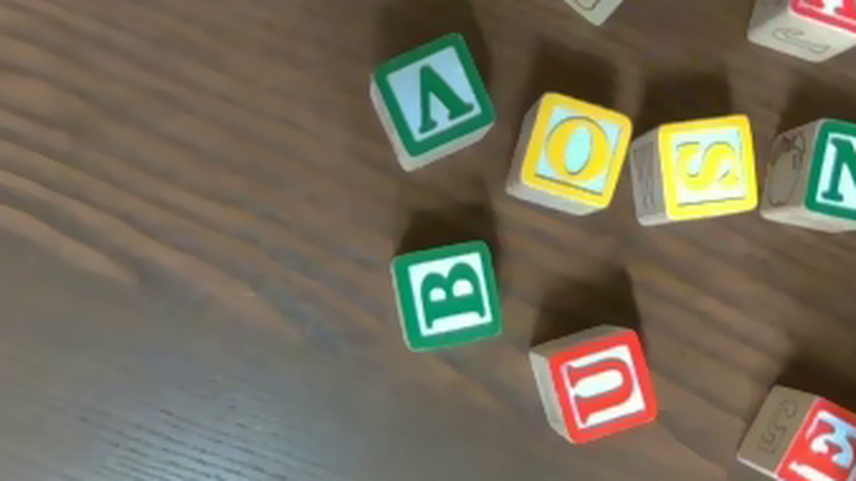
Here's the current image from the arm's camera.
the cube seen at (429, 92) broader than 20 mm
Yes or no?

Yes.

